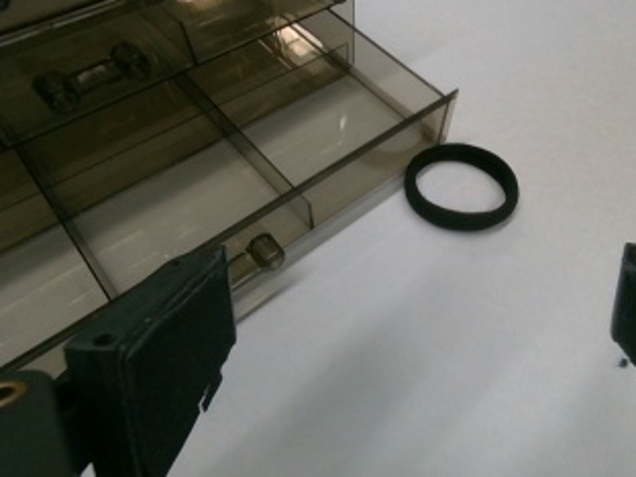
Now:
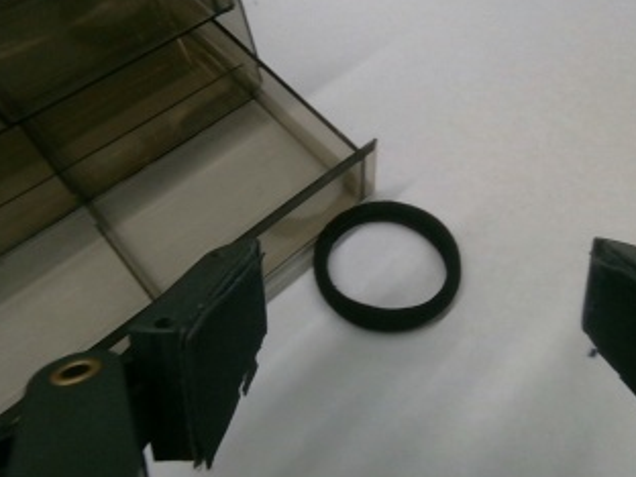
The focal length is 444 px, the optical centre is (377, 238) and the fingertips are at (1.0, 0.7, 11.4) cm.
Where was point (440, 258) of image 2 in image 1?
[501, 187]
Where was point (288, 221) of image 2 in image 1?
[378, 153]
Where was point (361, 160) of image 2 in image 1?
[446, 103]
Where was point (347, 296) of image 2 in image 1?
[431, 205]
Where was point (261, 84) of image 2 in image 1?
[354, 63]
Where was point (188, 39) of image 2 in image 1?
[297, 27]
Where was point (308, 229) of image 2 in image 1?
[400, 161]
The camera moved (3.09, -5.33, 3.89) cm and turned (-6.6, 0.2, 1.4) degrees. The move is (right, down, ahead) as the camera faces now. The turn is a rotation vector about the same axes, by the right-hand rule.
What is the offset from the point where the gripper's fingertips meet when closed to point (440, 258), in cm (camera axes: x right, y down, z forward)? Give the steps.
In image 1: (501, 187)
Lens distortion: small
Corrected for the turn = (501, 187) rotated by (6.6, -0.2, -1.4) degrees = (500, 131)
Shift in y = 131 - 258 = -127 px
Pixels from centre = 131 - 238 = -107 px
Depth = (focal length * move down - pixels from centre * move ahead) / shift = (444 * (-5.33) - (-107) * 3.89) / (-127) = (-2366.52 - (-416.23)) / (-127) = -1950.29 / (-127) = 15.4 cm
Right of the camera = (x - centre x) * depth / focal length = (440 - 377) * 15.4 / 444 = 2.2 cm
Down from the camera = (y - centre y) * depth / focal length = (258 - 238) * 15.4 / 444 = 0.7 cm
From the fingertips = (right, down, depth) - fingertips = (2.2, 0.7, 15.4) - (1.0, 0.7, 11.4) = (1.2, 0.0, 4.0) cm
Between the fingers? no
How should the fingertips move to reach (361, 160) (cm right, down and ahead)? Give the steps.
In image 1: (446, 103)
Lens distortion: small
Corrected for the turn = (446, 103) rotated by (6.6, -0.2, -1.4) degrees = (443, 43)
Shift in y = 43 - 160 = -117 px
Pixels from centre = 43 - 238 = -195 px
Depth = (focal length * move down - pixels from centre * move ahead) / shift = (444 * (-5.33) - (-195) * 3.89) / (-117) = (-2366.52 - (-758.55)) / (-117) = -1607.97 / (-117) = 13.7 cm
Right of the camera = (x - centre x) * depth / focal length = (361 - 377) * 13.7 / 444 = -0.5 cm
Down from the camera = (y - centre y) * depth / focal length = (160 - 238) * 13.7 / 444 = -2.4 cm
From the fingertips = (right, down, depth) - fingertips = (-0.5, -2.4, 13.7) - (1.0, 0.7, 11.4) = (-1.5, -3.1, 2.3) cm
Between the fingers? no
